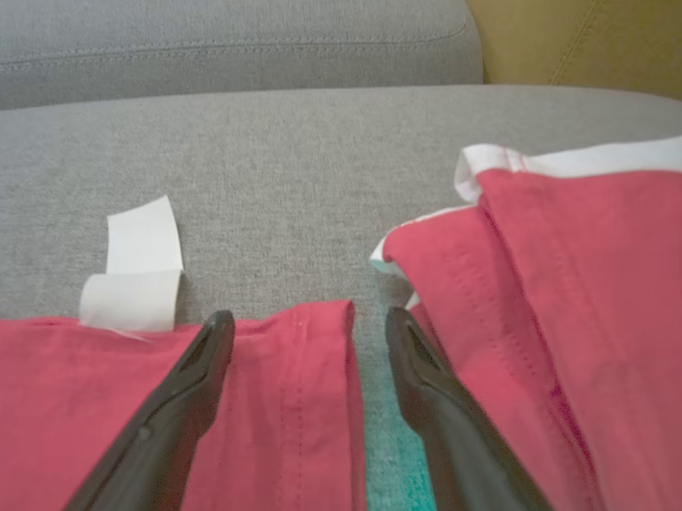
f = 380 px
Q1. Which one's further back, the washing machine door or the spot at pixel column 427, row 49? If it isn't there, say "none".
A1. none

Q2. Can you tell me which is farther away, the curled white strip or the spot at pixel column 18, row 89? If it isn't there, say "none".
A2. The spot at pixel column 18, row 89

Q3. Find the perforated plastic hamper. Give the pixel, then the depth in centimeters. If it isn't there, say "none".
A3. none

